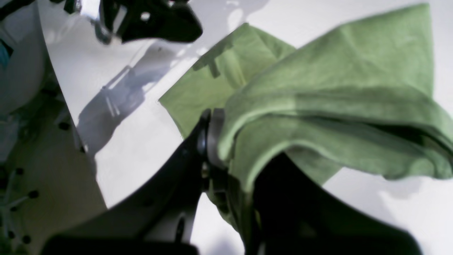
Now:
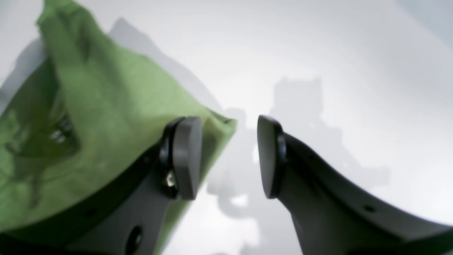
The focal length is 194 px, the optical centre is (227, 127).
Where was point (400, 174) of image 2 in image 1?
out of view
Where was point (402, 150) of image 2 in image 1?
out of view
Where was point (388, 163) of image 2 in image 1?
out of view
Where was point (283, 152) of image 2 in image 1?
on the gripper
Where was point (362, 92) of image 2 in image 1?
out of view
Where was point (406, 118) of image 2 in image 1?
out of view
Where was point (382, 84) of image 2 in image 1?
out of view
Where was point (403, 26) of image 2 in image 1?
out of view
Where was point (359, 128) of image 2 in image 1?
out of view
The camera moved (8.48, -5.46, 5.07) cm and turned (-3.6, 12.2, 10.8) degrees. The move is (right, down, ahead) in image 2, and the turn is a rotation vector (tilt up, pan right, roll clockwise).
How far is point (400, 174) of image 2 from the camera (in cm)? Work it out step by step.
Same point in image 1: out of view, so can't triangulate
Estimated depth ~ 15.0 cm
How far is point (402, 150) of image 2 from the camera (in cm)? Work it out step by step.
Same point in image 1: out of view, so can't triangulate
Estimated depth ~ 15.2 cm
